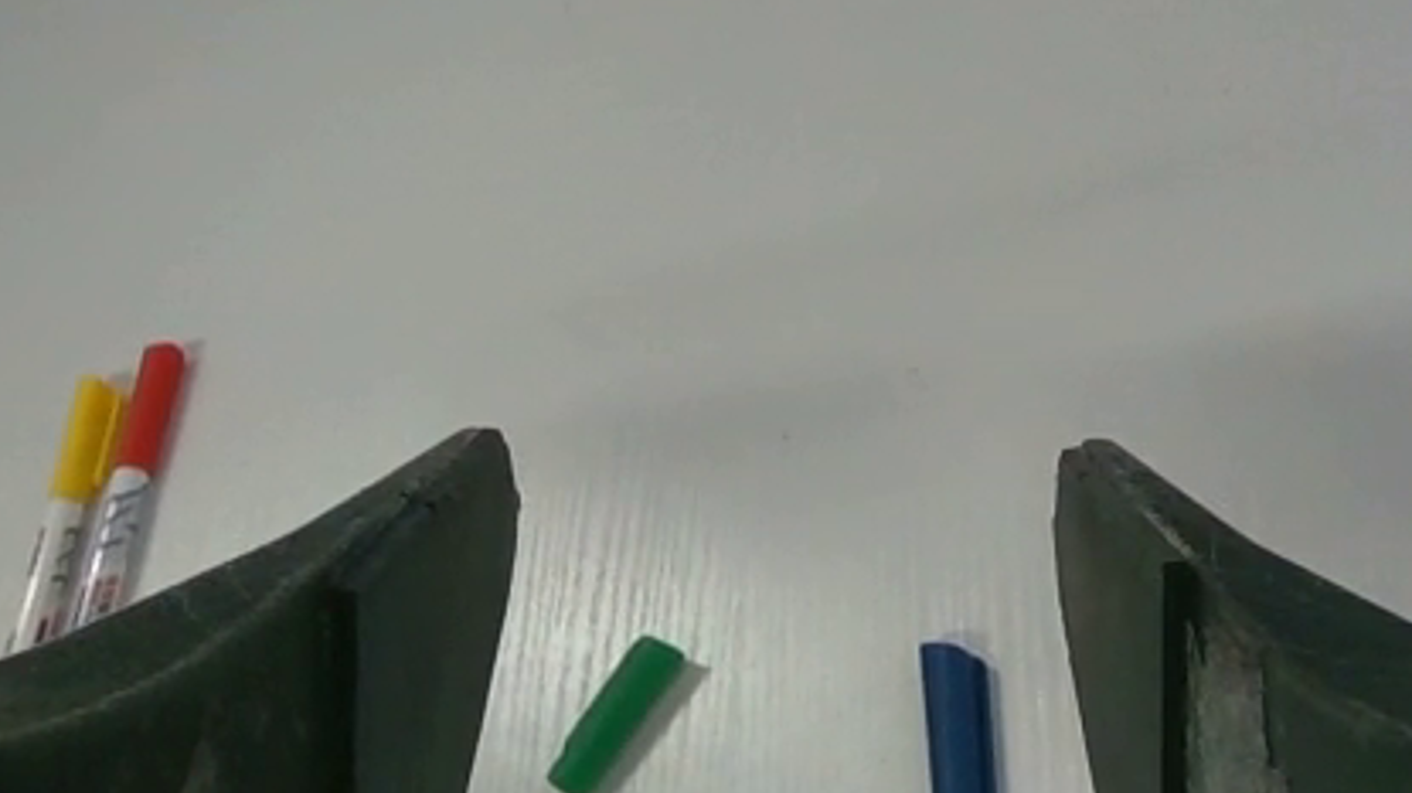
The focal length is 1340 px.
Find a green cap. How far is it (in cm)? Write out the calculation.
Position in the image: (648, 672)
Edges: (562, 792), (667, 645)
Size in pixels = sqrt((667 - 562)^2 + (792 - 645)^2) = 181 px
Real size ≈ 4.1 cm
Depth = focal length * real size / size in pixels = 1340 * 4.1 / 181 = 30.4 cm
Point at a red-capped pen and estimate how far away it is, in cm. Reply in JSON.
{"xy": [110, 570], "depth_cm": 39.0}
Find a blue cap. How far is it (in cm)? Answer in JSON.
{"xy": [957, 678], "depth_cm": 29.5}
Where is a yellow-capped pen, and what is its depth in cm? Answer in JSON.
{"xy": [96, 413], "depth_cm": 41.8}
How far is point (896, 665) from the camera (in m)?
0.309
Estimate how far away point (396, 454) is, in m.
0.382
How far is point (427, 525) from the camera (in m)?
0.121
